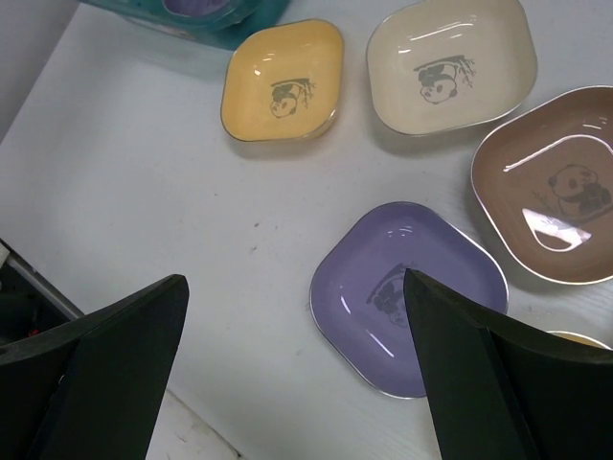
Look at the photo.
### Based on the photo, which is closer to the gripper's fingertips: the brown plate at 543,167 or the purple plate at 358,310?
purple plate

### how far and which way, in camera directions (left/right, up/down, forward/back), is the purple plate at 358,310 from the yellow plate at 282,91? Report lengths in cm.
right by 7.8, down by 23.9, back by 9.1

